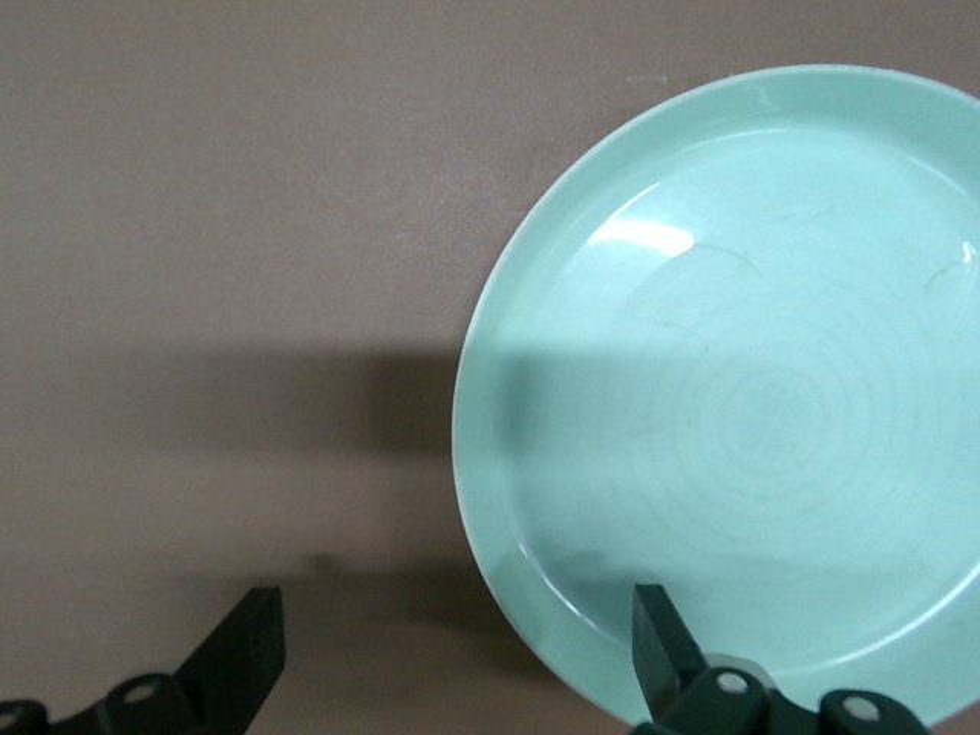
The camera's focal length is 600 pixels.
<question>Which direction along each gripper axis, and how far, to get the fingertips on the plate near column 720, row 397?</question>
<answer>right by 74 mm; up by 55 mm; forward by 8 mm</answer>
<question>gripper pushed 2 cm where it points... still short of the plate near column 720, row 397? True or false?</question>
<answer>false</answer>
